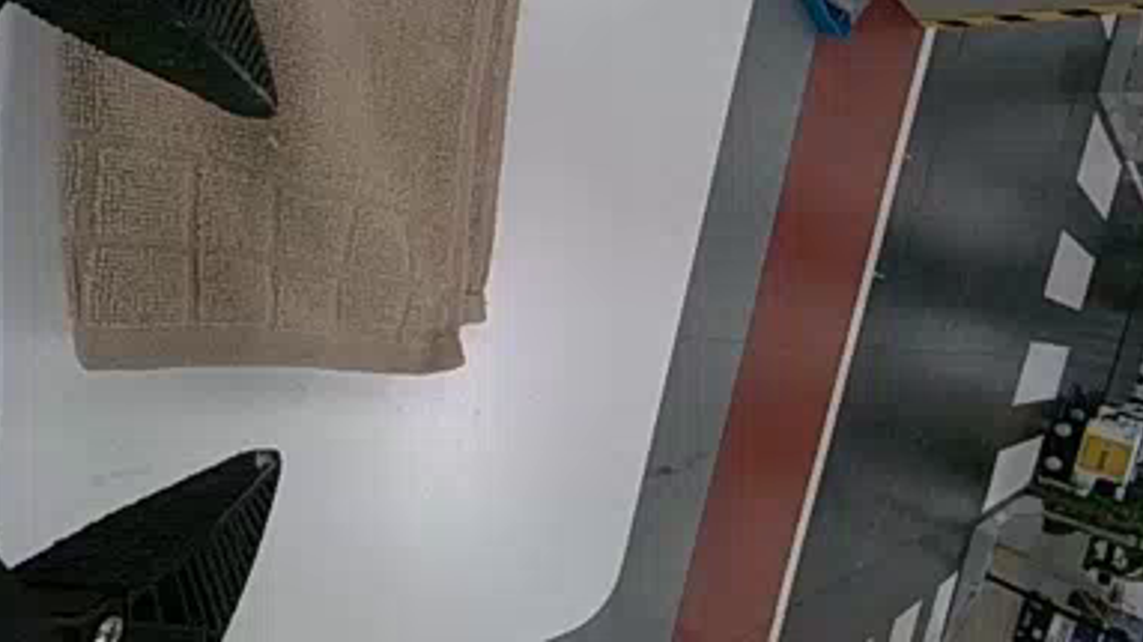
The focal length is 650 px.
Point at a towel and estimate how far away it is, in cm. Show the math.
Pixel: (279, 240)
Endpoints: (64, 149), (499, 149)
Size in the image = 499 - 64 = 435 px
Physical size ≈ 16.7 cm
Depth = focal length · physical size / size in the image = 650 · 16.7 / 435 = 25.0 cm
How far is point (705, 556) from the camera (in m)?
2.28
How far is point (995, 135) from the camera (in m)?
3.55
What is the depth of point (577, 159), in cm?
36.1
